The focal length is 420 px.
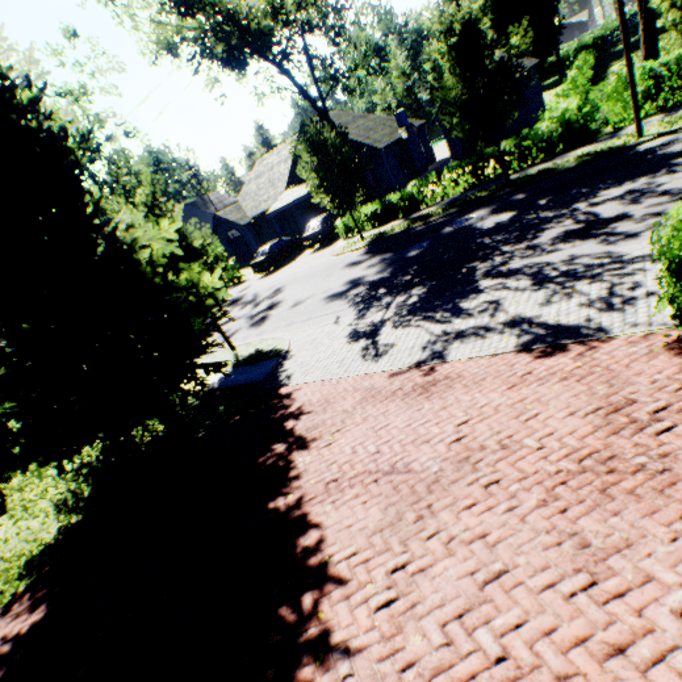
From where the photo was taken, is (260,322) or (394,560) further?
(260,322)

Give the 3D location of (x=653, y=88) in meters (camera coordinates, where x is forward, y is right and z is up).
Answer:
(16.74, 12.35, 9.88)

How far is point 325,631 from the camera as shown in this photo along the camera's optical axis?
4.00 metres

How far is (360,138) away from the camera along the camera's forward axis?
111ft

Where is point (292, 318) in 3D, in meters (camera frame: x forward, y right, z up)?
(17.23, -1.92, 0.85)

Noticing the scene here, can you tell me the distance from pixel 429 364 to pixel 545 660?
6.30 metres

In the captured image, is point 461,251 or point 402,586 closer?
point 402,586

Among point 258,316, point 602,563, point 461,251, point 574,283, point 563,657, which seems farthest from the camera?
point 258,316

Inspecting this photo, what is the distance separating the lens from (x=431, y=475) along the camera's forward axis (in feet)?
18.1

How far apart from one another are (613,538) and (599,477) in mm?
822

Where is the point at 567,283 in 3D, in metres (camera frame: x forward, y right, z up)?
(8.92, 4.88, 1.22)

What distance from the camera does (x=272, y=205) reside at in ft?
132

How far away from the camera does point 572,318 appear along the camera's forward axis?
772 centimetres

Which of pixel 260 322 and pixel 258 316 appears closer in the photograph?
pixel 260 322

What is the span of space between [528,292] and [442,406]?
406 cm

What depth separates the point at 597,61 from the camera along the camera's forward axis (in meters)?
42.9

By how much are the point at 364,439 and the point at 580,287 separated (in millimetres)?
5476

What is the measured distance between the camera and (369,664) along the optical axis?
3.50 meters

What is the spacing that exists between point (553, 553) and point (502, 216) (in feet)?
46.3

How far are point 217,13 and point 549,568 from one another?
81.7ft

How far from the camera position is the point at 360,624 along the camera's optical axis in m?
3.90

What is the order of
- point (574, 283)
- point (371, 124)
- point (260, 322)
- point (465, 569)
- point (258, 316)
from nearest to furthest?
point (465, 569) → point (574, 283) → point (260, 322) → point (258, 316) → point (371, 124)

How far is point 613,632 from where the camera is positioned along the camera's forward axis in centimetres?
292
